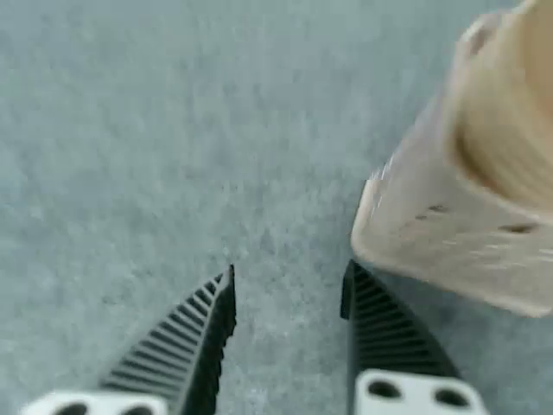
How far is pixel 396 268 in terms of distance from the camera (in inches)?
9.72

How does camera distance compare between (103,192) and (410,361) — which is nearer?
(410,361)

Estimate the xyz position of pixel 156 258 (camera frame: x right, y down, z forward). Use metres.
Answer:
(-0.075, 0.038, 0.265)

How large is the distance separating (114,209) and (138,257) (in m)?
0.04

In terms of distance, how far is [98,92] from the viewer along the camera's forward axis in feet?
1.01

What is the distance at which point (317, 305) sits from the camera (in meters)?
0.26

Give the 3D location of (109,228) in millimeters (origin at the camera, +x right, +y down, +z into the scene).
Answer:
(-110, 19, 273)

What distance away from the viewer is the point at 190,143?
294mm

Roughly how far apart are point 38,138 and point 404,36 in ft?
0.99

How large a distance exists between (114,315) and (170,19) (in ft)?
0.80

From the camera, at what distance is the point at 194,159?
0.29 meters

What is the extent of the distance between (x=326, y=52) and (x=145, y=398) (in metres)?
0.31

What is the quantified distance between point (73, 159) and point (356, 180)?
0.680ft

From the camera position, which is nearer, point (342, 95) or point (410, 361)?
point (410, 361)

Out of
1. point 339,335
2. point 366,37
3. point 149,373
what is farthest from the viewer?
point 366,37

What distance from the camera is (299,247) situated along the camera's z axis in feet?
0.87

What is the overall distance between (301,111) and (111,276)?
0.595 feet

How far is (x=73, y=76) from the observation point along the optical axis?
31.3 centimetres

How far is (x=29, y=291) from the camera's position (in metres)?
0.26

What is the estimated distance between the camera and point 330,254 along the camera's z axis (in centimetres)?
26.6

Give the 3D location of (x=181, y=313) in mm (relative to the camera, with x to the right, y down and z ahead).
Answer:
(-22, 29, 101)

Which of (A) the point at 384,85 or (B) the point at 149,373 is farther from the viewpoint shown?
(A) the point at 384,85

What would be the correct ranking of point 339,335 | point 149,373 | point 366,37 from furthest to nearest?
point 366,37, point 339,335, point 149,373
